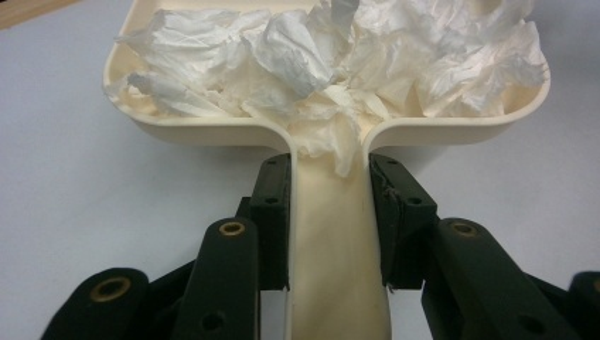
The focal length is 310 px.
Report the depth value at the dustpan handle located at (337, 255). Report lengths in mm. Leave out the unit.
89
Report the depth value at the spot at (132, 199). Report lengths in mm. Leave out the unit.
168
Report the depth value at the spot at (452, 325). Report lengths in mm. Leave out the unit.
61
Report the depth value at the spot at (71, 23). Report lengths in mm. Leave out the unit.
262
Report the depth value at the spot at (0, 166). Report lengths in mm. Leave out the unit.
180
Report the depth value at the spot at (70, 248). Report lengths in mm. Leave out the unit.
154
